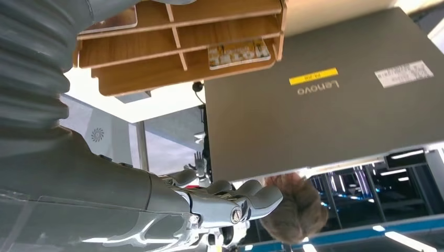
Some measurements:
Camera distance of the spot at pixel (108, 54)?
roughly 208mm
Camera distance of the spot at pixel (370, 77)?
roughly 314mm
Camera distance of the spot at pixel (202, 72)?
roughly 226mm
Camera distance of the spot at pixel (237, 24)?
roughly 213mm
Camera distance of the spot at pixel (389, 127)?
roughly 274mm
Camera distance of the spot at pixel (142, 50)?
roughly 208mm
